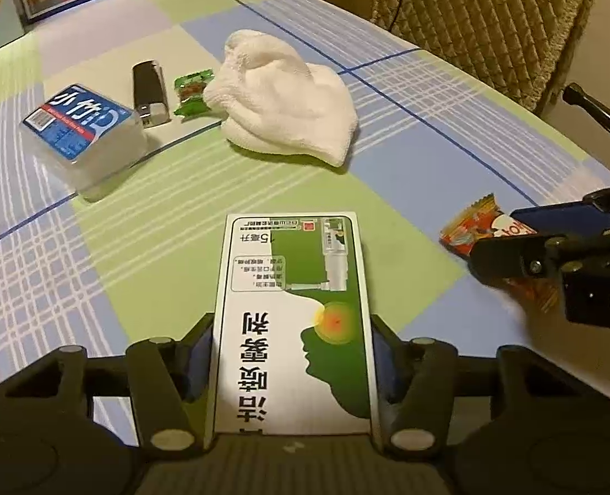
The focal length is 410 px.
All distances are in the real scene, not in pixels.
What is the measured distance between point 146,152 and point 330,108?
0.118 m

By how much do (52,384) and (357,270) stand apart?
0.360ft

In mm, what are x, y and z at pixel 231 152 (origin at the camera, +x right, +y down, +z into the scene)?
(-45, -58, 244)

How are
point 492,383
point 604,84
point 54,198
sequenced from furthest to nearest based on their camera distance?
point 604,84 → point 54,198 → point 492,383

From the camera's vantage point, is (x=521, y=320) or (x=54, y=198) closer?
(x=521, y=320)

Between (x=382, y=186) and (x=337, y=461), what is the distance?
18.8cm

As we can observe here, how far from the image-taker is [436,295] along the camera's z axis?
7.38 inches

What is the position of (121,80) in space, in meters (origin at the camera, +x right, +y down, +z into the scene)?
(-0.151, -0.137, 0.295)

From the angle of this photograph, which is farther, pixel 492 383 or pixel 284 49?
pixel 284 49

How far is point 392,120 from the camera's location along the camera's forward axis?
0.872ft

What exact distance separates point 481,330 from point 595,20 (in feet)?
2.285

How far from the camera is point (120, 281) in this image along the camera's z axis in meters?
0.189

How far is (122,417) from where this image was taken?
0.147 meters

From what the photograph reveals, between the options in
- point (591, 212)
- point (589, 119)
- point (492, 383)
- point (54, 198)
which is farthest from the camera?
point (589, 119)

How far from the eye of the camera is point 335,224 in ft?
0.545

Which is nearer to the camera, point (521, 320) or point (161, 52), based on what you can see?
point (521, 320)

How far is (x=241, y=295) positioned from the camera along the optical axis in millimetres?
145

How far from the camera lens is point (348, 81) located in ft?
0.963

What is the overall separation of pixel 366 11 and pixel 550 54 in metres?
0.500

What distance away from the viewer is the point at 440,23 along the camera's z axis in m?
0.691

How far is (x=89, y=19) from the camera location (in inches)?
14.90

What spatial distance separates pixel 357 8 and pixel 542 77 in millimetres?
494

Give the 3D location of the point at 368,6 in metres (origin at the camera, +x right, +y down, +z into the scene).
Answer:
(0.161, -0.589, 0.877)
